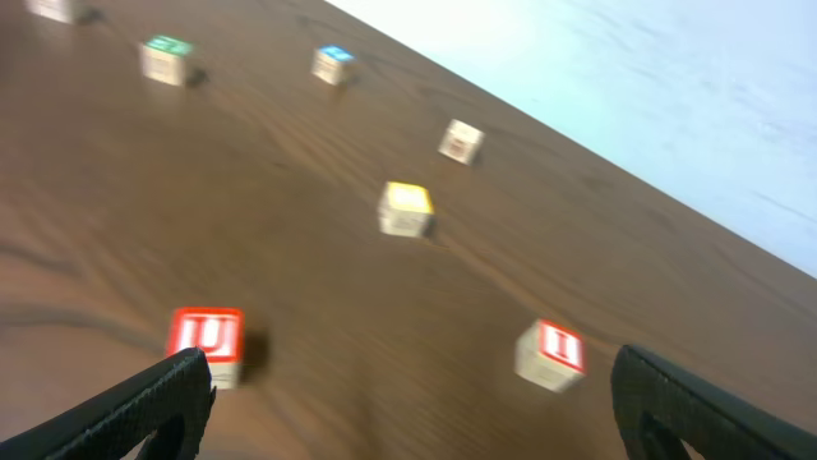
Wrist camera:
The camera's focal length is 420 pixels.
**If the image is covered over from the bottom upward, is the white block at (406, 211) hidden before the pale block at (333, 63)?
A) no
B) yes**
B

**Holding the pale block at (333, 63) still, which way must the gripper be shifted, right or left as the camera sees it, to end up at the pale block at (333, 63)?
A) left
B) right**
A

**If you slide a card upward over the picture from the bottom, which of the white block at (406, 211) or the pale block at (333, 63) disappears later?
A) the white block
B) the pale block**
B

